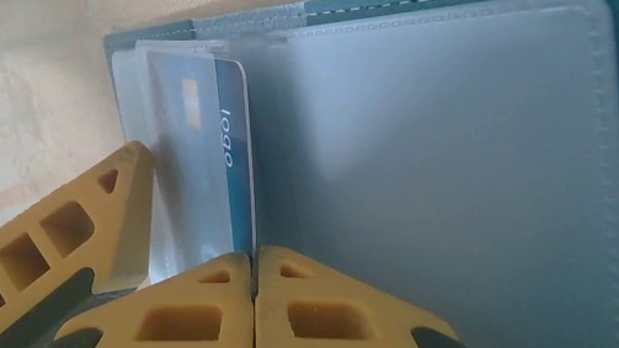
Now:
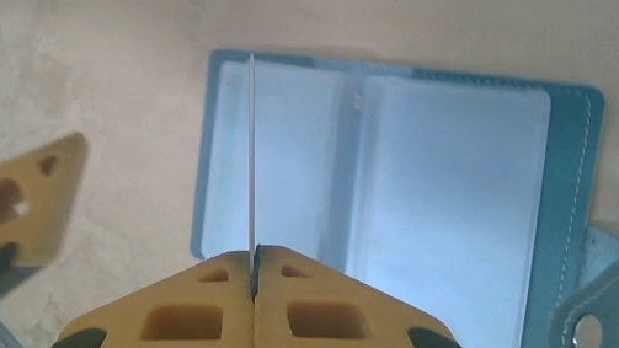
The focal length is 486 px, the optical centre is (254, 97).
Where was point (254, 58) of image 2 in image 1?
[141, 41]
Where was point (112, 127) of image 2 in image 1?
[74, 148]
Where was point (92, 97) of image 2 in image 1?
[52, 115]
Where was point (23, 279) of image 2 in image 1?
moved
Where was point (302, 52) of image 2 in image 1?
[182, 18]
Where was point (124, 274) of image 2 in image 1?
hidden
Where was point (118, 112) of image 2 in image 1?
[71, 131]
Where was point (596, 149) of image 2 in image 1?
out of view
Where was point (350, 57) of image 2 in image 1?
[235, 11]
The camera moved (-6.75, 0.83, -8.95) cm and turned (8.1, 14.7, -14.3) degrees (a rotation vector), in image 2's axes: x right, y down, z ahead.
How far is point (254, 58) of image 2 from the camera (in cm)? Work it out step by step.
Match in image 1: (141, 41)
Lens distortion: small
Without the rotation = (141, 41) rotated by (-8.1, -14.7, 14.3) degrees = (12, 63)
Shift in x = 12 - 254 = -242 px
Pixels from centre = 12 - 254 = -242 px
Depth = (focal length * move right - pixels from centre * move ahead) / shift = (486 * (-6.75) - (-242) * (-8.95)) / (-242) = (-3280.5 - 2165.9) / (-242) = -5446.4 / (-242) = 22.5 cm
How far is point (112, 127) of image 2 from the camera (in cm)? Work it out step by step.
Match in image 1: (74, 148)
Lens distortion: small
Without the rotation = (74, 148) rotated by (-8.1, -14.7, 14.3) degrees = (-109, 160)
Shift in x = -109 - 112 = -221 px
Pixels from centre = -109 - 254 = -363 px
Depth = (focal length * move right - pixels from centre * move ahead) / shift = (486 * (-6.75) - (-363) * (-8.95)) / (-221) = (-3280.5 - 3248.85) / (-221) = -6529.35 / (-221) = 29.5 cm
